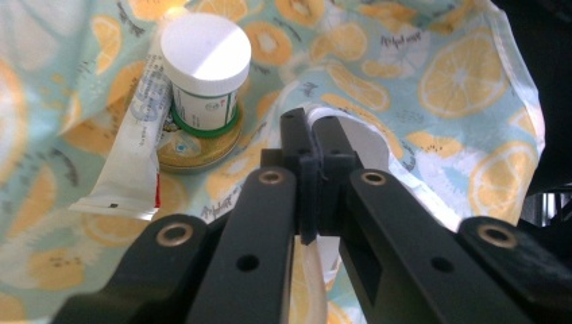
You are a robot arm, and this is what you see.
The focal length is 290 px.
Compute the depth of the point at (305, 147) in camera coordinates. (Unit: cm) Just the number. 8.9
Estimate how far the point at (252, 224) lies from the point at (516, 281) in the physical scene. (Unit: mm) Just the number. 50
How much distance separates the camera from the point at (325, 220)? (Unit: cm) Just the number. 9.2
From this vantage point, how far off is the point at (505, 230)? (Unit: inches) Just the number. 2.5
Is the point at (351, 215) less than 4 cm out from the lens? no
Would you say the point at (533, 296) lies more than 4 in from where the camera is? no
